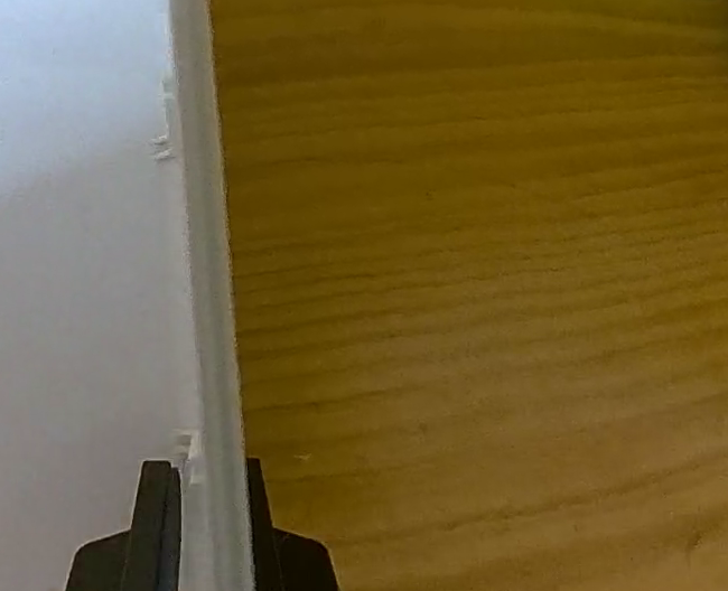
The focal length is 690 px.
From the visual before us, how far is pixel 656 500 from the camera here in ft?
0.578

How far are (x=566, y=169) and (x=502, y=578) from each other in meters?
0.107

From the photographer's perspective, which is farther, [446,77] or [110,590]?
[446,77]

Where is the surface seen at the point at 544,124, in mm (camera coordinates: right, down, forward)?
(51, -46, 182)

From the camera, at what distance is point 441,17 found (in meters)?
0.180

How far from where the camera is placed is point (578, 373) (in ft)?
0.570

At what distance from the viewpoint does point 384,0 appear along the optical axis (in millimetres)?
177

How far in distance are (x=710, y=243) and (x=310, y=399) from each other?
12.7cm

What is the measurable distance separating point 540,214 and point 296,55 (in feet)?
0.246

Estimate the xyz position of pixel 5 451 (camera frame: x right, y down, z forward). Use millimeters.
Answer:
(-80, 36, 139)

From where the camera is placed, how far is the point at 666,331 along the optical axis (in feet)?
0.594

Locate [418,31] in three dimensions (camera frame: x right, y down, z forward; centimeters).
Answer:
(1.7, -7.0, 17.8)

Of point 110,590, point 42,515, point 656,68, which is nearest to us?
point 110,590

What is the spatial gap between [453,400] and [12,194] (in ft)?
0.384

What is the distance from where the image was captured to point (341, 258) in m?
0.166

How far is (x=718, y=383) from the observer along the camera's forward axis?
18.4 cm

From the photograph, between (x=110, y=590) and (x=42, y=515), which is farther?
(x=42, y=515)

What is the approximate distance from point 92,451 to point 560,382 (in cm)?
11.5

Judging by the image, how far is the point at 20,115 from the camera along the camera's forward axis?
0.488 feet

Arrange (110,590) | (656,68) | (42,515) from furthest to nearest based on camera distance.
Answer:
(656,68)
(42,515)
(110,590)

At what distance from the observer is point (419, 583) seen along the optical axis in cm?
15.9

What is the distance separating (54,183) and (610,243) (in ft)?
0.470

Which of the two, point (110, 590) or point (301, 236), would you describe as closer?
point (110, 590)
